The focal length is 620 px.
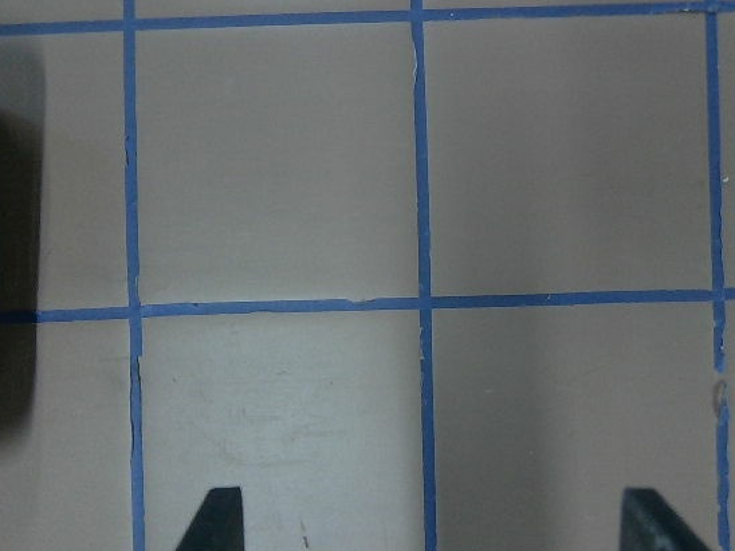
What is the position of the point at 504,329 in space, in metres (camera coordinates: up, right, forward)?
(-0.044, 0.113, 0.507)

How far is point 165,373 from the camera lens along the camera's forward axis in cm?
51.2

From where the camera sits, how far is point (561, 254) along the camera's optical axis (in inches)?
19.96

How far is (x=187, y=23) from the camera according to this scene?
1.699ft

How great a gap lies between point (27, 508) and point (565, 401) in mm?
449

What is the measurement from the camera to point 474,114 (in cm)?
51.1

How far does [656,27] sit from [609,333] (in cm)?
25.5

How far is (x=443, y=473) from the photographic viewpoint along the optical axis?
50.5cm

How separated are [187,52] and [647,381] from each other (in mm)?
464

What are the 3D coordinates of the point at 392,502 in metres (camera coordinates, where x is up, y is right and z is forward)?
(-0.185, 0.020, 0.506)

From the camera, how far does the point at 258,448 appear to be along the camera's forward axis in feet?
1.671

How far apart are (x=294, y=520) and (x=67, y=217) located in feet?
1.019

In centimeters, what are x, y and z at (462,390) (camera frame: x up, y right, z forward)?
(-9.4, 7.7, 50.6)

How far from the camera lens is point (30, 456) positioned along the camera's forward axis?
0.513 m

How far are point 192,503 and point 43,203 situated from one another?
27.6cm

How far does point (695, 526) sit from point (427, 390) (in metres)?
0.245

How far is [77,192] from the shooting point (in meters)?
0.517

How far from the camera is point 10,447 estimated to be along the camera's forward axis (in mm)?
514
